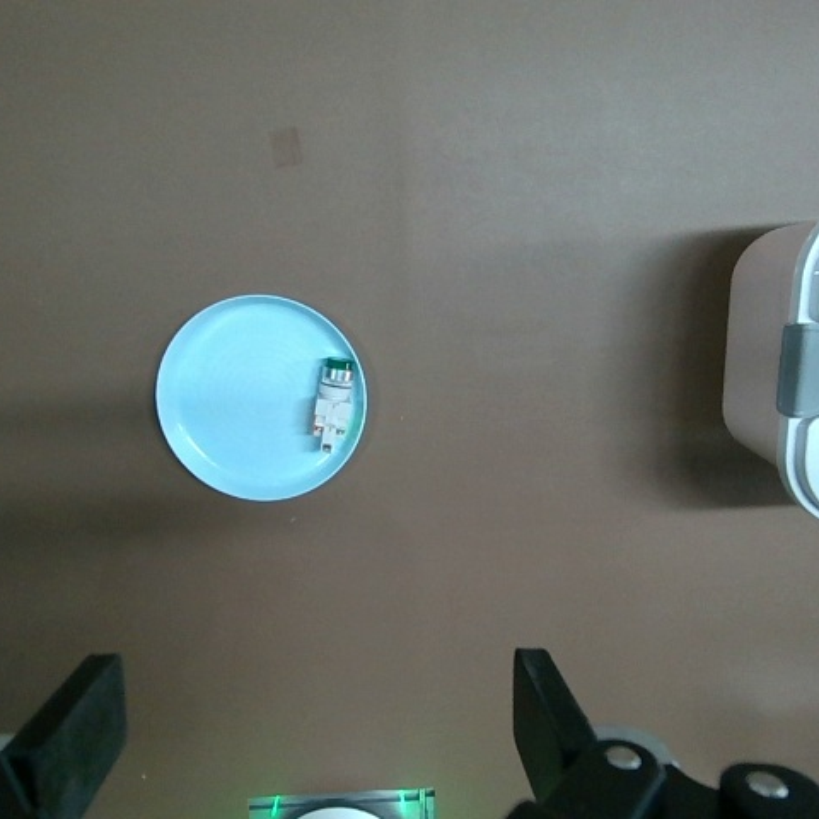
Query: In gripper-forward terms, how far away is the light blue plate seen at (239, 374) from the tips? A rough figure will do.
Result: ~433 millimeters
Query: can u tell if the light blue plate is left or right of gripper
Result: left
Query: Vertical misalignment, gripper frame, to the light blue plate: how much and which way? A rough figure will do.
Result: 62 millimeters up
